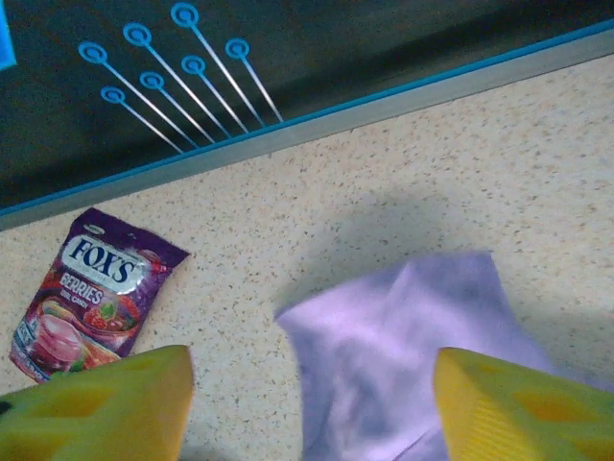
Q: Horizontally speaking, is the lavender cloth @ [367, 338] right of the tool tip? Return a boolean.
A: True
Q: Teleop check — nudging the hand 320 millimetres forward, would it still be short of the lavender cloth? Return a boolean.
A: False
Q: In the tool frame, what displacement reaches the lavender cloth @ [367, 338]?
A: Right: 41 millimetres, down: 124 millimetres and forward: 143 millimetres
